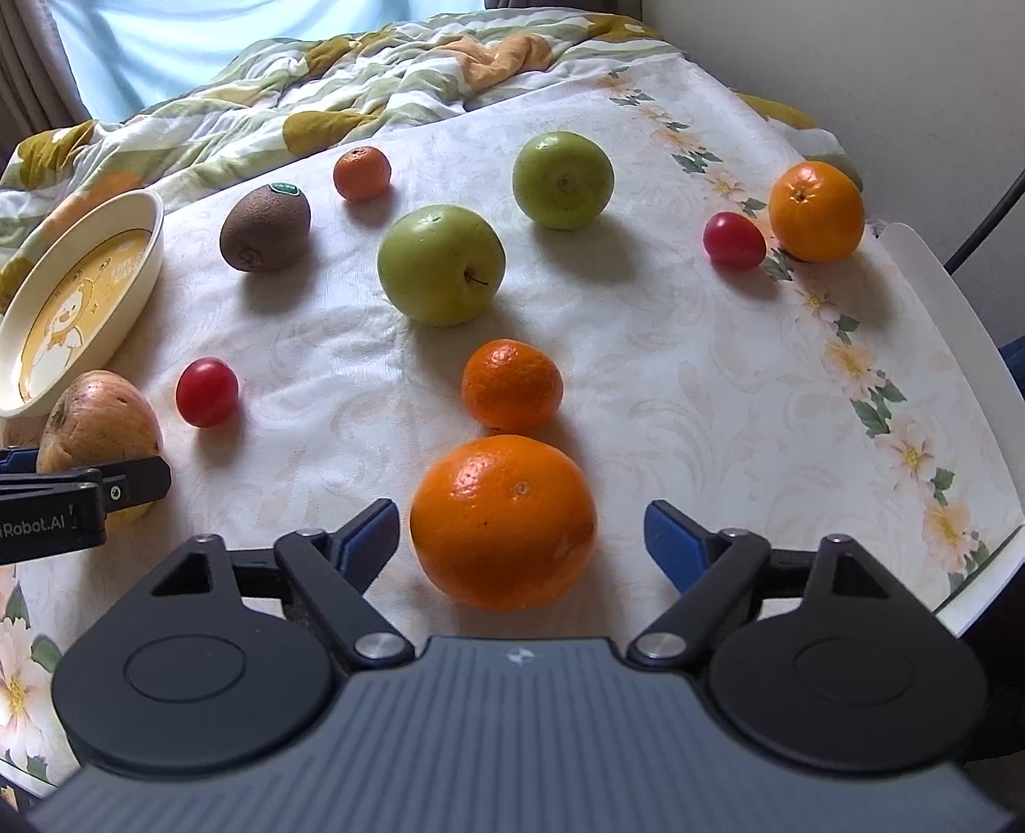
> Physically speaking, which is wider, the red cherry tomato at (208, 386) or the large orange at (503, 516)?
The large orange
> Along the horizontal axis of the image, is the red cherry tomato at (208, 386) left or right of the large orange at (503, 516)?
Left
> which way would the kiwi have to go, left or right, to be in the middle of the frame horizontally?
Right
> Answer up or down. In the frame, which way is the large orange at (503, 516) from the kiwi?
Down
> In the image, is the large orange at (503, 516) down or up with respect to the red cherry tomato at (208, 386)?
Down
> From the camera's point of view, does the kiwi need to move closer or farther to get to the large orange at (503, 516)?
Closer
